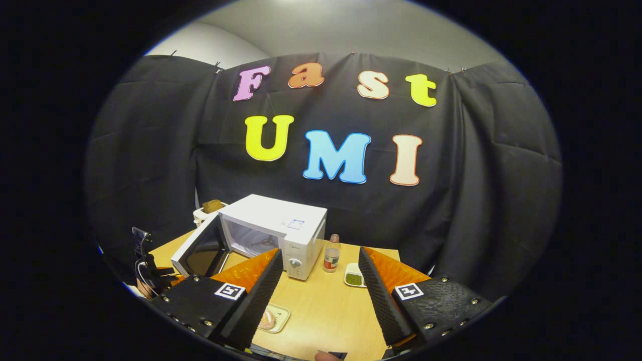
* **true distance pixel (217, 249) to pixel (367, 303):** 24.8 inches.
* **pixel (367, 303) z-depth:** 16.2 inches.
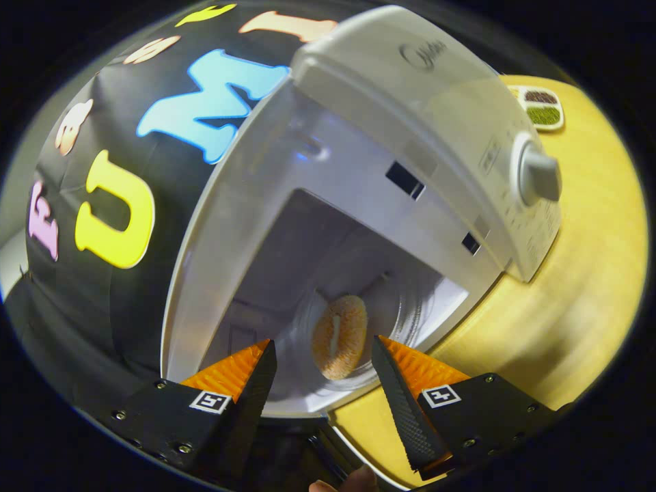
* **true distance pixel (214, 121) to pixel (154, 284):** 20.4 inches.
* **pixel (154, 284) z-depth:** 18.6 inches.
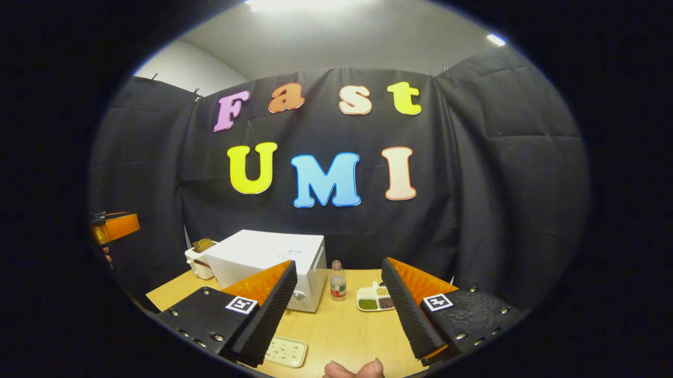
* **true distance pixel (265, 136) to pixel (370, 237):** 33.7 inches.
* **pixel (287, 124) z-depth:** 33.3 inches.
